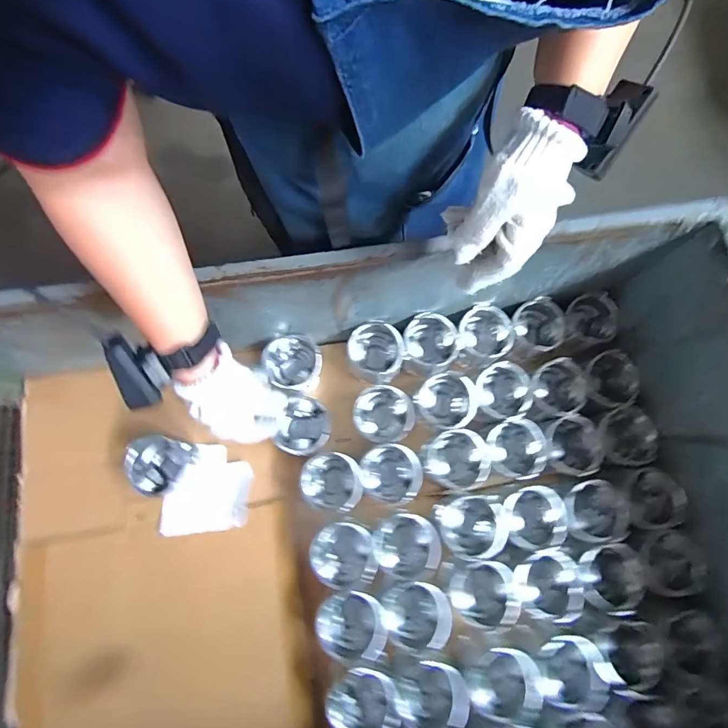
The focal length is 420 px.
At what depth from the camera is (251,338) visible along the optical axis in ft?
2.29

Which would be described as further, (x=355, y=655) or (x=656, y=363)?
(x=656, y=363)

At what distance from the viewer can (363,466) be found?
638 mm

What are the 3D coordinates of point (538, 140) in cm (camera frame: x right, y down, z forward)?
(13.3, -17.1, 31.5)

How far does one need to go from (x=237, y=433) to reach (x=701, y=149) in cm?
237.3

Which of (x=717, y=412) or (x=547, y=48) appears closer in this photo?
(x=547, y=48)

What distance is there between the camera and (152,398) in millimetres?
395

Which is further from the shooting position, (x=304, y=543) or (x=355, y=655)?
(x=304, y=543)

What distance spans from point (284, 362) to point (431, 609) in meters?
0.45

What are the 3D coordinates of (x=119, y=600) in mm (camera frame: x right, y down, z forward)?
(-377, 366, 657)

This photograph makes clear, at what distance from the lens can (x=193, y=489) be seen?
700mm

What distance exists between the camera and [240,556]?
715mm

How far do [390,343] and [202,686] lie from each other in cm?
60.5

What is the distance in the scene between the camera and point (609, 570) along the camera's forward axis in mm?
631

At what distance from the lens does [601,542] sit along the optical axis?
0.61m

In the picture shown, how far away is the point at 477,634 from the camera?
2.128 ft

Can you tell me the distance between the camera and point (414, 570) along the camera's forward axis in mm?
628

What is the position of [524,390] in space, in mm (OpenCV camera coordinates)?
(263, 44, 680)

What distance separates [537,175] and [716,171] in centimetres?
215.0

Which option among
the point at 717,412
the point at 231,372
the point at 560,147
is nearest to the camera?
the point at 560,147

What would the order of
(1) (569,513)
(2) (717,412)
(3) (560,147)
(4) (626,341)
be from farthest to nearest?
1. (4) (626,341)
2. (1) (569,513)
3. (2) (717,412)
4. (3) (560,147)

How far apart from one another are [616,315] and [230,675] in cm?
85.2

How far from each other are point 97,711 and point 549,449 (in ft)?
2.52
